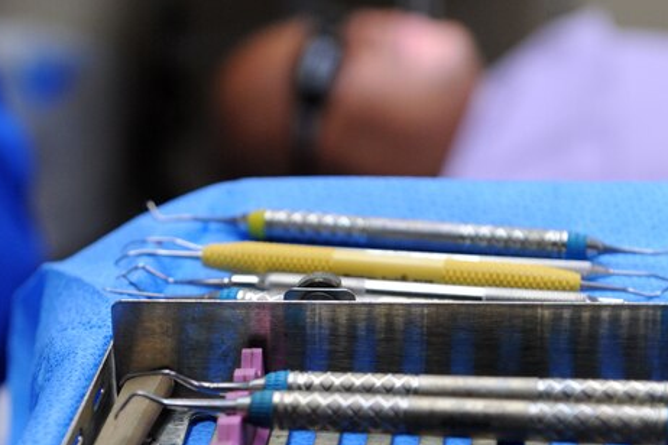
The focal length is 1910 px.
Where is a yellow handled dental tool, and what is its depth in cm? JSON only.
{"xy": [370, 263], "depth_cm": 52.0}
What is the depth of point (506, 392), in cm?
46.3
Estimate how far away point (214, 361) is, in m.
0.487
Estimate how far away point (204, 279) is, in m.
0.528
